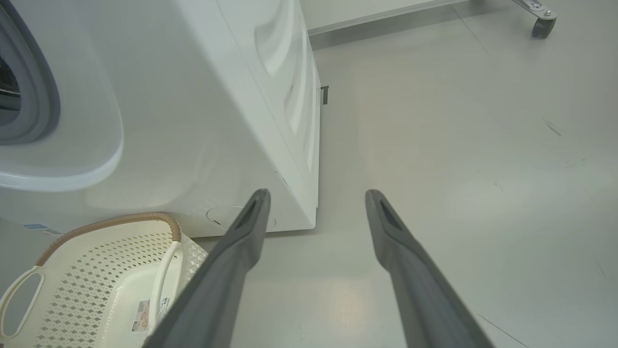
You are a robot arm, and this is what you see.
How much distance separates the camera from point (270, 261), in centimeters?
Roughly 44.4 centimeters.
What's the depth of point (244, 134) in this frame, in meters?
Approximately 0.250 meters.
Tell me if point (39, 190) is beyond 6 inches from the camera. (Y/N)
Y
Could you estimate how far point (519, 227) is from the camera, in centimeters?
Around 37.5 centimeters.
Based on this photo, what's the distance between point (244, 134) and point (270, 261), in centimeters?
roughly 28.3 centimeters
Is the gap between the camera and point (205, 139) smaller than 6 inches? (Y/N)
N
